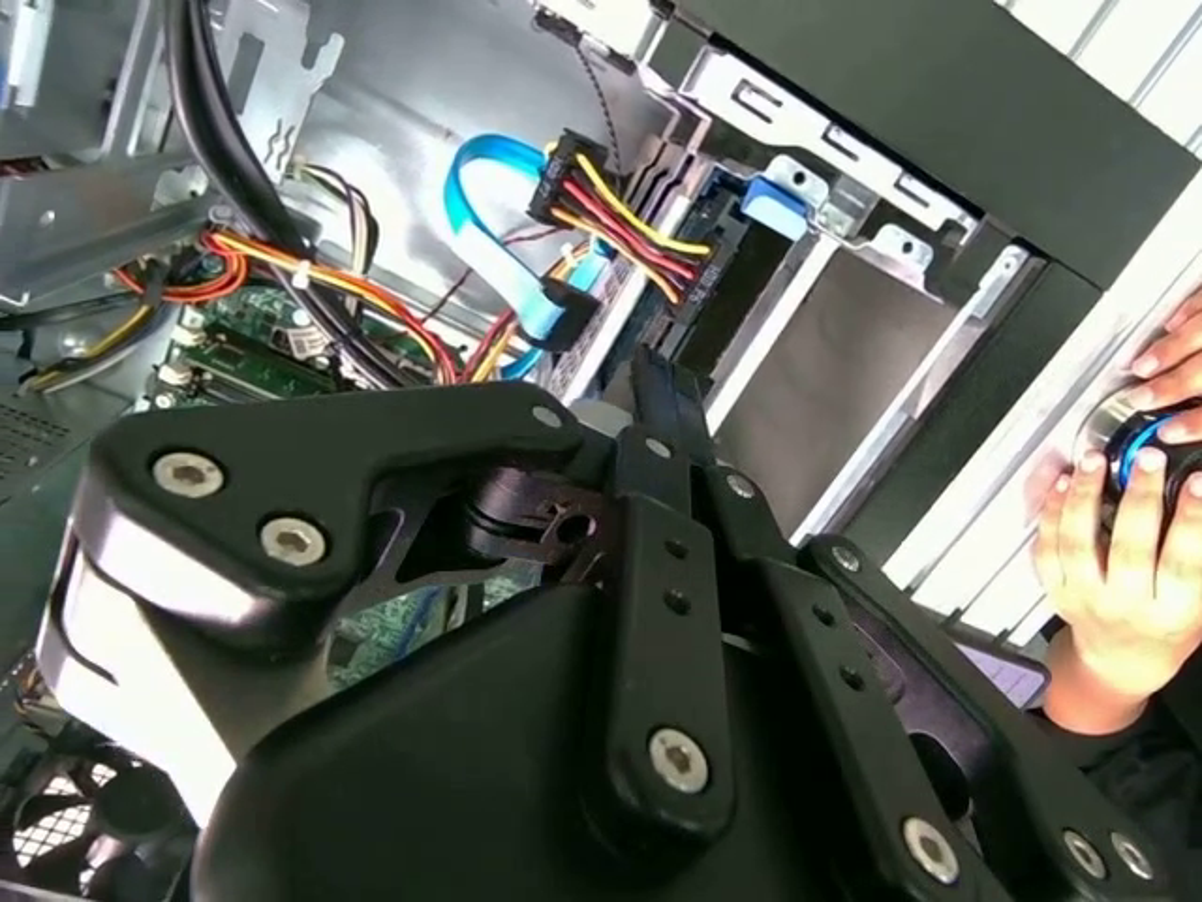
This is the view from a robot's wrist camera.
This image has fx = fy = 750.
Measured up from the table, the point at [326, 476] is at 11 in.
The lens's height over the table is 14 in.
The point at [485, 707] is 12 in above the table.
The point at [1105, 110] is 7 in above the table.
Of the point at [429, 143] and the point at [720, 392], the point at [429, 143] is lower.
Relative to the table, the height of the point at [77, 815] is 5 in.
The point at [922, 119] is 7 in above the table.
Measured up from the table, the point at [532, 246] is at 0 in.
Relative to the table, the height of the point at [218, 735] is 12 in.
